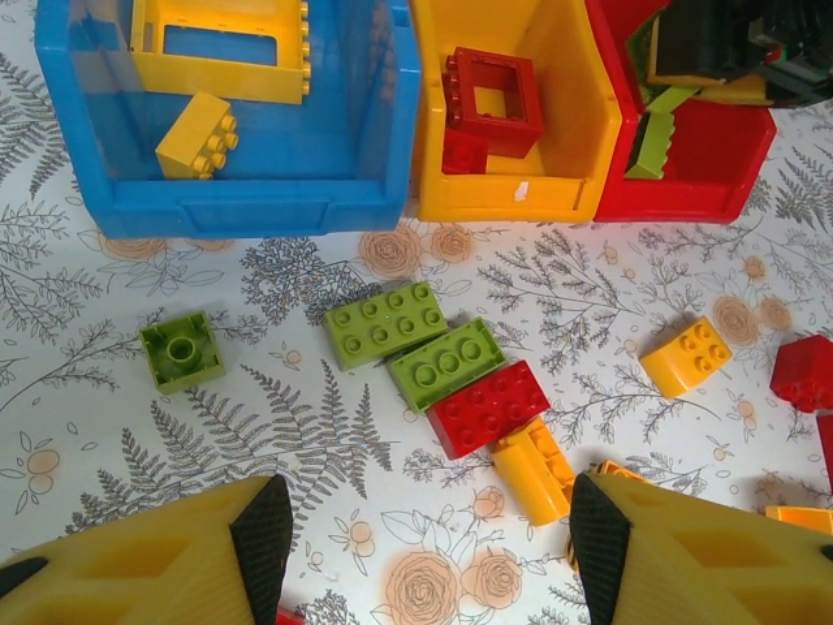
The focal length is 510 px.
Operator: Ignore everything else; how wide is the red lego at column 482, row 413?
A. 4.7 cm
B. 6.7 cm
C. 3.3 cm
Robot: C
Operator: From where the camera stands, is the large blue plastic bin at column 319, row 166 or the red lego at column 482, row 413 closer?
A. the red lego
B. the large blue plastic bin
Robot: A
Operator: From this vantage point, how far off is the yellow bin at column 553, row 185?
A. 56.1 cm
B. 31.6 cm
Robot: B
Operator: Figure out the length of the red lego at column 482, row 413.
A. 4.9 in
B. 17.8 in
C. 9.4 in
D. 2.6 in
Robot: D
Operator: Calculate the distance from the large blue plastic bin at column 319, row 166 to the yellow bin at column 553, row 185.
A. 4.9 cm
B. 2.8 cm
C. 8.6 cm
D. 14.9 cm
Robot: D
